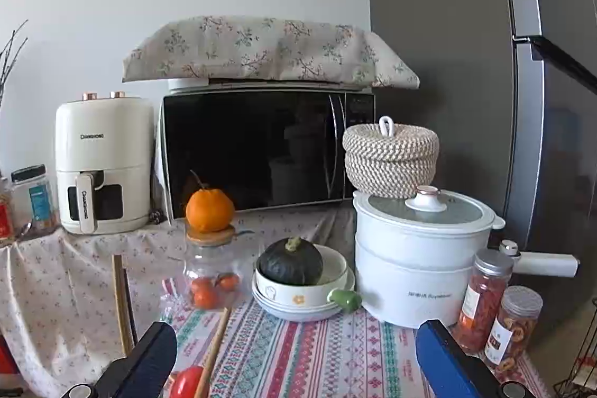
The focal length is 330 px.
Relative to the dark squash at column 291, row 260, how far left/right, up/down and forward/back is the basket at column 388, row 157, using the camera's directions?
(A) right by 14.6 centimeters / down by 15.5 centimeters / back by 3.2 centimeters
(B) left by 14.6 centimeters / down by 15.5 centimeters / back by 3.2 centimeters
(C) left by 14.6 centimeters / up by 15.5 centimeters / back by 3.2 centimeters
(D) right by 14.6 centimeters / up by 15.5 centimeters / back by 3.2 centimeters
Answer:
(D) right by 14.6 centimeters / up by 15.5 centimeters / back by 3.2 centimeters
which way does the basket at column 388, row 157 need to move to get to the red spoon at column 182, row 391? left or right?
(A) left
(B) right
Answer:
(A) left
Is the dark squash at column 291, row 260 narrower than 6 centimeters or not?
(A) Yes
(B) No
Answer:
(B) No
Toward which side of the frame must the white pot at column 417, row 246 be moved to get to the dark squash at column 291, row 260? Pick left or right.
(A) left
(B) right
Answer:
(A) left
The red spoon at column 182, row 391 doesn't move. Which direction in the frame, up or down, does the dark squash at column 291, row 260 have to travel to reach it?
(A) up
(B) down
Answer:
(B) down
